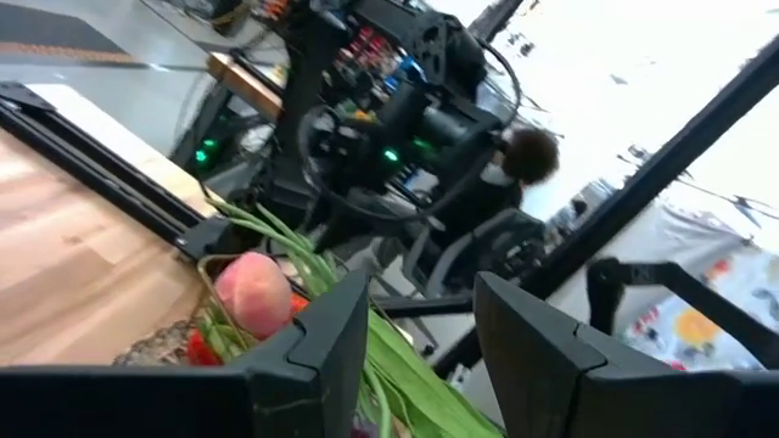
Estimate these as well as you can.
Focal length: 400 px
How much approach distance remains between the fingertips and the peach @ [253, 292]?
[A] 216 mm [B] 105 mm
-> A
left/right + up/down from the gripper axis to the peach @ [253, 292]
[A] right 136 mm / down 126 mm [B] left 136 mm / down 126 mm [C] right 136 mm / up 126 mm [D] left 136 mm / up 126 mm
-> B
